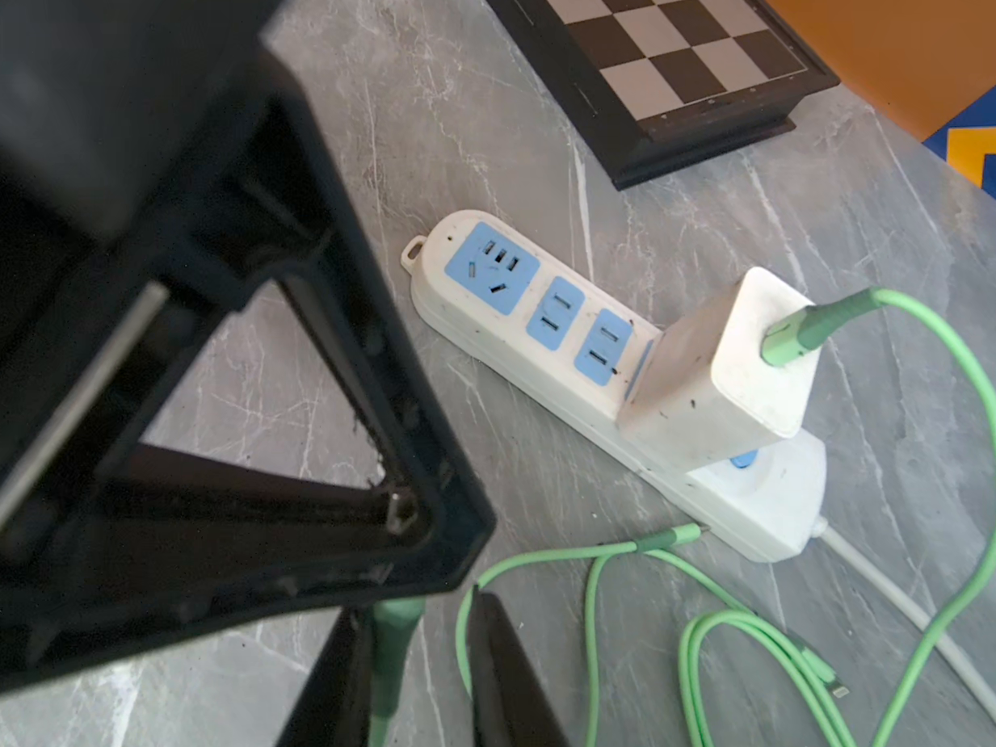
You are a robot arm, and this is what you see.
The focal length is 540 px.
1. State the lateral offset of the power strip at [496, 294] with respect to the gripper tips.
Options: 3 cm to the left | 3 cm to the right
3 cm to the right
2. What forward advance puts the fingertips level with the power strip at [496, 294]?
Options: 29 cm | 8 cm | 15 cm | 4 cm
15 cm
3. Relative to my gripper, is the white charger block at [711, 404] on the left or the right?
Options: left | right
right
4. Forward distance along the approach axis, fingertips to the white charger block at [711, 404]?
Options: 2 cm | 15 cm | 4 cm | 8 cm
8 cm
